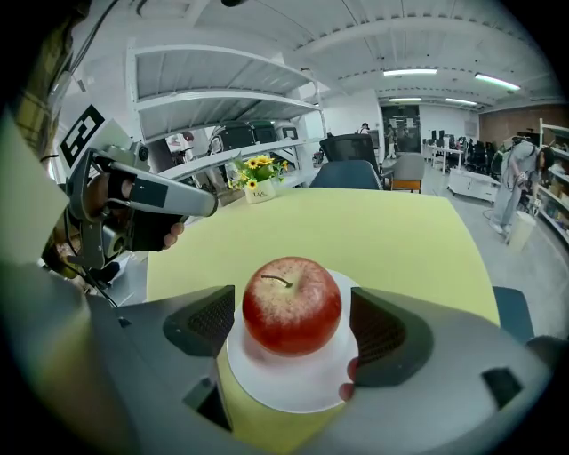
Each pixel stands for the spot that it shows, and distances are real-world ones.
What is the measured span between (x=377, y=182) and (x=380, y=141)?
493.7 cm

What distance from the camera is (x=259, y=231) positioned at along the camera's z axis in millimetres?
320

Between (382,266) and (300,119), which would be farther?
(300,119)

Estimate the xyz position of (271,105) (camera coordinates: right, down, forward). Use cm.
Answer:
(-15.9, -115.5, 105.2)

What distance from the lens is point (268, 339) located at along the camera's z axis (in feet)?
0.209

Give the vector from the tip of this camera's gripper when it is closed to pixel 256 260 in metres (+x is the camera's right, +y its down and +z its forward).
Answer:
(-0.049, 0.013, 0.124)

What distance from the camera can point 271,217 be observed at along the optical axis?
0.373 metres

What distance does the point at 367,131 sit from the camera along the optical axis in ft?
12.208

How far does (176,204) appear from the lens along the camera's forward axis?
0.324 feet

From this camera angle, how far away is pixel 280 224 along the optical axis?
12.92 inches

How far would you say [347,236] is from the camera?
0.233 meters

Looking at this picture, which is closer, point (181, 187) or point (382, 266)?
point (181, 187)

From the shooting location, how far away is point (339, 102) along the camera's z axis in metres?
3.642

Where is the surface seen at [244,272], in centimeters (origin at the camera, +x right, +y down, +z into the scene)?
(-7.4, 8.1, 21.2)

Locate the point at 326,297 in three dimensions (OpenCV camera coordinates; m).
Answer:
(0.024, 0.046, 0.076)

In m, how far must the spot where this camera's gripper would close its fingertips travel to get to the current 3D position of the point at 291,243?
0.150

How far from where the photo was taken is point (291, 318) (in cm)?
6.5

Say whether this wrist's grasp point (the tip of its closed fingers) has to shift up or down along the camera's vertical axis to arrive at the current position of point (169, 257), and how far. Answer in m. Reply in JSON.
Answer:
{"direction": "down", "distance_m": 0.045}

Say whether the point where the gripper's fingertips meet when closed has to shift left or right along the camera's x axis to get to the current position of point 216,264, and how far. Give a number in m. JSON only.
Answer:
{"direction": "left", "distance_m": 0.136}

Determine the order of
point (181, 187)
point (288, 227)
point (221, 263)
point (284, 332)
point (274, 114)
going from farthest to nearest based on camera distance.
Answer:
point (274, 114) → point (288, 227) → point (221, 263) → point (181, 187) → point (284, 332)

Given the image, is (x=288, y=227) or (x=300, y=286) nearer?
(x=300, y=286)

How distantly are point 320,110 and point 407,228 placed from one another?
1.964 metres

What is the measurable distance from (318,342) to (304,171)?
2.043 metres

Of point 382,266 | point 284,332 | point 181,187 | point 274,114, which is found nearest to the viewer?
point 284,332

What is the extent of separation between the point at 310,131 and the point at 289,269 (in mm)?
5668

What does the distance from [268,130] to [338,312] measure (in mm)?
1386

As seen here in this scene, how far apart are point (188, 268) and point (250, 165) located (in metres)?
0.361
